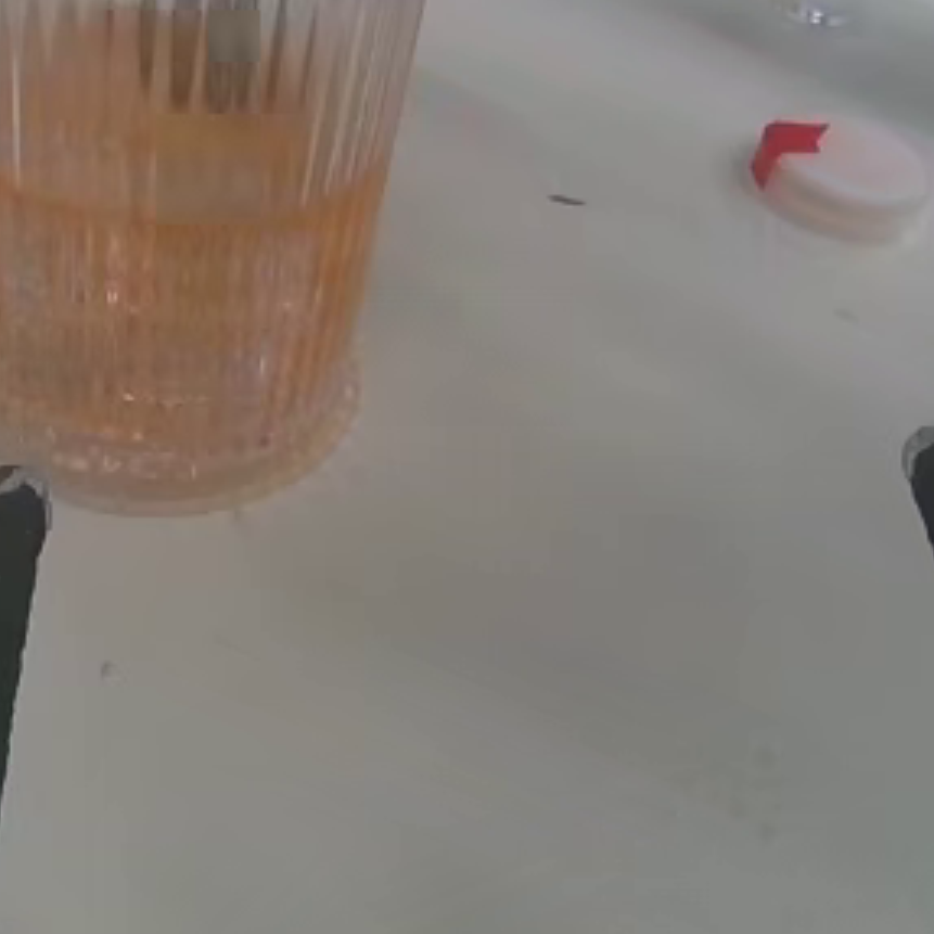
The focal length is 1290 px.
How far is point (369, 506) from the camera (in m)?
0.21
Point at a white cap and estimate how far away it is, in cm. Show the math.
Location: (837, 177)
Endpoints: (761, 148), (924, 202)
Size in the image = √((924 − 761)² + (202 − 148)²) = 172 px
True size ≈ 3.8 cm
Distance = focal length × true size ÷ size in the image = 1290 × 3.8 ÷ 172 = 28.5 cm
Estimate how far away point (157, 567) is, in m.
0.19
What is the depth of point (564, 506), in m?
0.21
